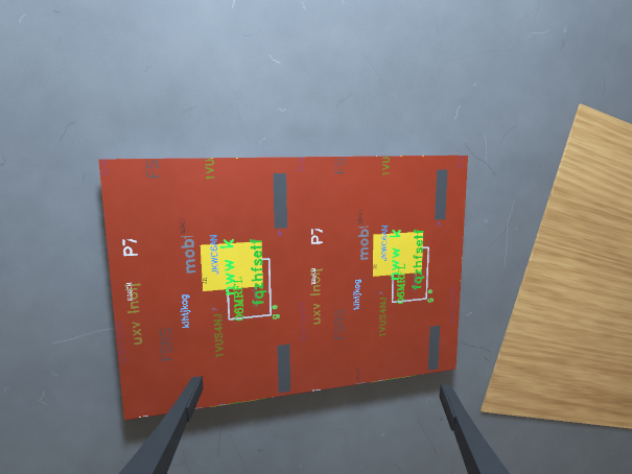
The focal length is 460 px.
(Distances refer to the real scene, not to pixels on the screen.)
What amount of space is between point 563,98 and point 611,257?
0.458 feet

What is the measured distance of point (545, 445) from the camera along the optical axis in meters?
0.40

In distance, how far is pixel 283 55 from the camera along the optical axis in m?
0.28

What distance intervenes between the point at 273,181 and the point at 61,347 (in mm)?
162

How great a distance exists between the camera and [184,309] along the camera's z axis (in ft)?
0.91

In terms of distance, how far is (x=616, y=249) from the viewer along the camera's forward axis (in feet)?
1.24

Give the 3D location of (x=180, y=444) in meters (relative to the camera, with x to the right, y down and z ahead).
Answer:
(-0.091, 0.140, 0.306)

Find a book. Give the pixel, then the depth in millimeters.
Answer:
[281, 273], 291 millimeters

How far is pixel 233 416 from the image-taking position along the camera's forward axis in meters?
0.31

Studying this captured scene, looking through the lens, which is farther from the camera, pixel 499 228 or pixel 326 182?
pixel 499 228

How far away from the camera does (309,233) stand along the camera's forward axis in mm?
292

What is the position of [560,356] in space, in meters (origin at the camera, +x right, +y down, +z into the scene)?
(0.205, 0.100, 0.383)

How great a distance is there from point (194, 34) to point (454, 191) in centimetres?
19.3

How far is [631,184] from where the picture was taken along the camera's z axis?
1.216 feet

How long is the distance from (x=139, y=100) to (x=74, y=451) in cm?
22.1

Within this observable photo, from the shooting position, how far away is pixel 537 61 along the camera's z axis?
1.081 ft

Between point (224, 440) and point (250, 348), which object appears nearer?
point (250, 348)

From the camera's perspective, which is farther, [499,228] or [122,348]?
[499,228]
